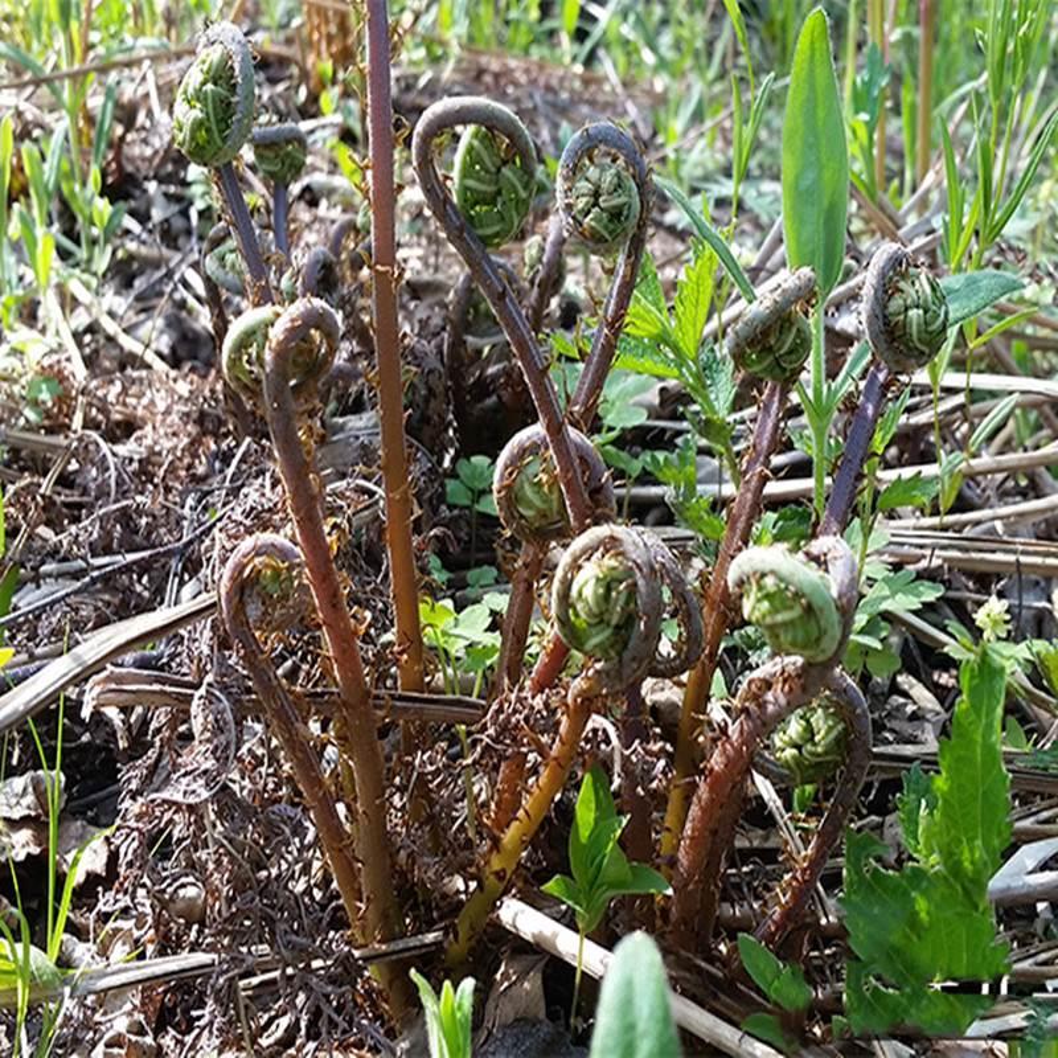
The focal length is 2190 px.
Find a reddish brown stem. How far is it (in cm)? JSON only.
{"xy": [333, 610], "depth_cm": 52.8}
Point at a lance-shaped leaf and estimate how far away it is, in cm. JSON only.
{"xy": [815, 159], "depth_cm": 57.3}
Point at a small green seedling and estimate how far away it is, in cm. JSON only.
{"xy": [599, 865], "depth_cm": 53.0}
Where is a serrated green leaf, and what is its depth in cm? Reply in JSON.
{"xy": [939, 878], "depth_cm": 51.8}
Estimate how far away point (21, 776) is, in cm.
67.3
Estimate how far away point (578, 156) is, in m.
0.52
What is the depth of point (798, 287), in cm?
52.0
